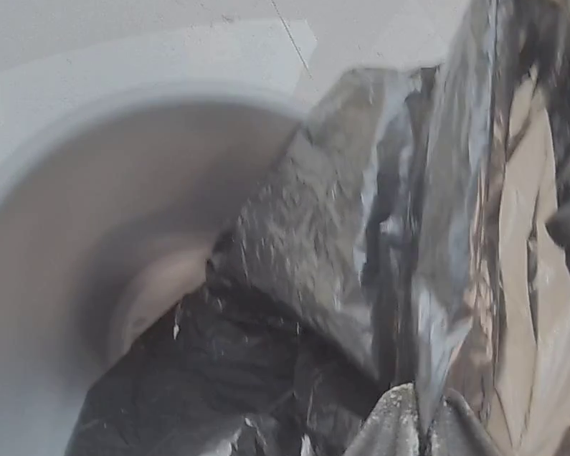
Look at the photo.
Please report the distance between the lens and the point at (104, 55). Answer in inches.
Roughly 17.0 inches
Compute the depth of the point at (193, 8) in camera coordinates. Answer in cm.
Roughly 49.2 centimeters
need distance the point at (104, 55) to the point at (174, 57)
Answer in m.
Roughly 0.087 meters
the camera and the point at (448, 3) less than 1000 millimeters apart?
Yes
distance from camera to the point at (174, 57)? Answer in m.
Roughly 0.461 meters
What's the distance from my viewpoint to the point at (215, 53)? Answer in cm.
Roughly 48.0 centimeters
